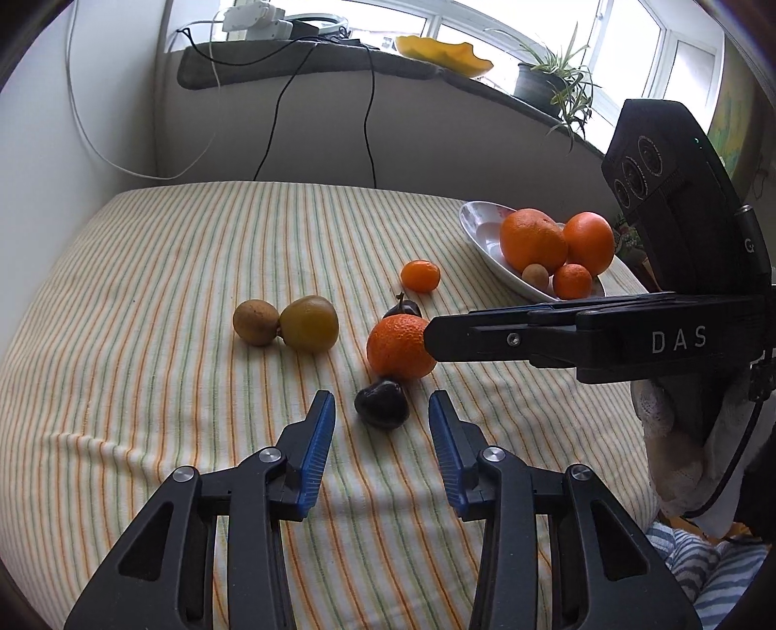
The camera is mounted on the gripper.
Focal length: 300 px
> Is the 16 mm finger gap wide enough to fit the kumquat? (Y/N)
N
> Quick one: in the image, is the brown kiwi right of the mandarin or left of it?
left
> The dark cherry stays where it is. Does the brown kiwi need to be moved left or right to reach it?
right
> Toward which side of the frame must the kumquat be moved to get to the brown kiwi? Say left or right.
left
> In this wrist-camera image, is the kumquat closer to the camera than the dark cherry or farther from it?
farther
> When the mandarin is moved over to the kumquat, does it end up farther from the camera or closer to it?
farther
